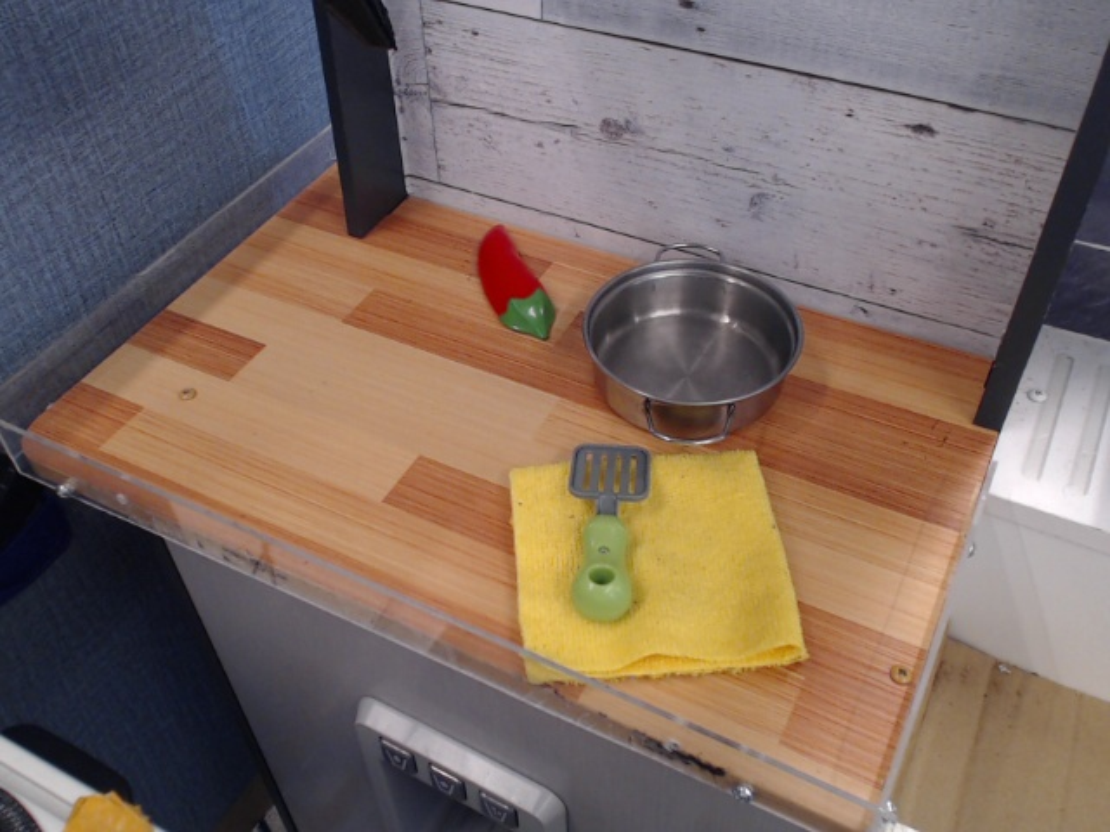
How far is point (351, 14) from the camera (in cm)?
39.0
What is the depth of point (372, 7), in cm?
39.0
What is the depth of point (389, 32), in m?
0.41
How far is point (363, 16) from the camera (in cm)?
39.2
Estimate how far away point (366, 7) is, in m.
0.39
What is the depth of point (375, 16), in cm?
39.5
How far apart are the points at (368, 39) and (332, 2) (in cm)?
2.4
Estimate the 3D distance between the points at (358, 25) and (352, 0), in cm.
1.2
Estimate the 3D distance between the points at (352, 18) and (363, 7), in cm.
0.6
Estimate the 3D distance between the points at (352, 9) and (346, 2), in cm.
0.4
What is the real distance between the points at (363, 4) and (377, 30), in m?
0.01
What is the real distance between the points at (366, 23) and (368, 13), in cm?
0.5
